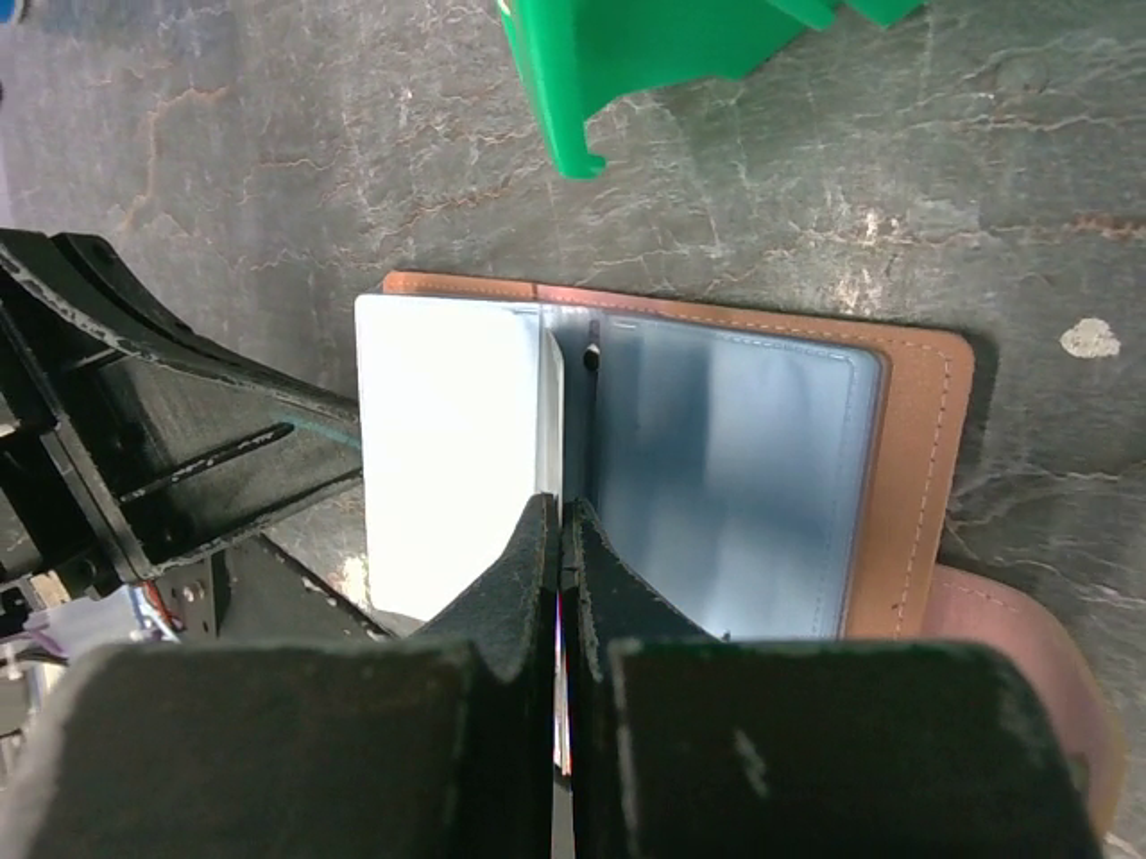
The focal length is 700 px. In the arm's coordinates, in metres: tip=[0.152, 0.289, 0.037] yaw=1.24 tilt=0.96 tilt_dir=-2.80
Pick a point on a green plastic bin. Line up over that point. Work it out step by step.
Green plastic bin: at (582, 52)
Where the gripper would land: (629, 490)
Error right in the picture ≈ 0.032 m (measured in the arm's xy plane; from this camera angle, the point appears left of the landing spot)
Error up in the picture ≈ 0.077 m
Picture right, in the arm's axes = (cos(yaw), sin(yaw)) = (cos(1.24), sin(1.24)) = (0.325, 0.946)
Picture up, in the arm's axes = (-sin(yaw), cos(yaw)) = (-0.946, 0.325)
Move = error right × picture right + error up × picture up = 0.032 × (0.325, 0.946) + 0.077 × (-0.946, 0.325) = (-0.062, 0.055) m
Goal = tip + move = (0.152, 0.289) + (-0.062, 0.055) = (0.090, 0.344) m
Length of the move = √((-0.062)² + 0.055²) = 0.083 m
Lined up before moving (within 0.02 m)? 0.083 ≥ 0.02, so no
